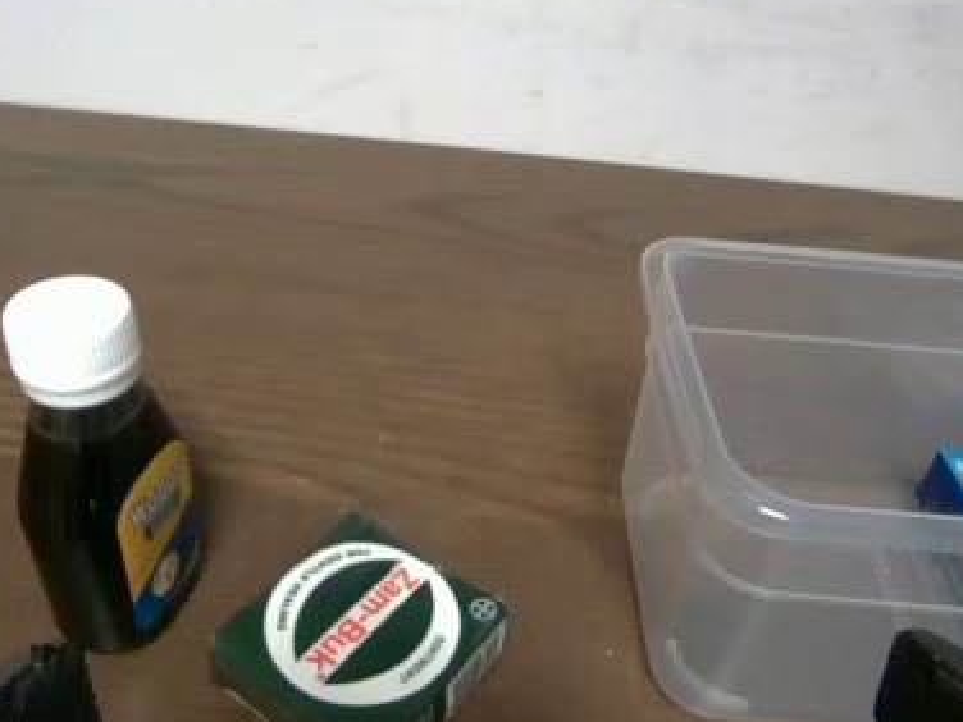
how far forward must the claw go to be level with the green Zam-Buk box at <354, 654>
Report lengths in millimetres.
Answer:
~104 mm
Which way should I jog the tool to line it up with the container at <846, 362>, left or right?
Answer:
right
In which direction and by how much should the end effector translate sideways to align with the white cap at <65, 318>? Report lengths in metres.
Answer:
0.097 m left
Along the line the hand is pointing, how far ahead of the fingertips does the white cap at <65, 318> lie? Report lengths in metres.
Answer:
~0.117 m
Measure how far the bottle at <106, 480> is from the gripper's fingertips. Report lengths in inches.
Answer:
~6.0 in
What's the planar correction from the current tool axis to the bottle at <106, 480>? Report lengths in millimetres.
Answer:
93 mm left; 44 mm down
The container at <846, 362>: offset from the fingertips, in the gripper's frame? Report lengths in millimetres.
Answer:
142 mm right; 55 mm down; 212 mm forward
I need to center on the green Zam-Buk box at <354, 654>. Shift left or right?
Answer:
left
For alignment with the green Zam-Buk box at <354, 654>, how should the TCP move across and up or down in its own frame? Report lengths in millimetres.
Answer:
31 mm left; 95 mm down
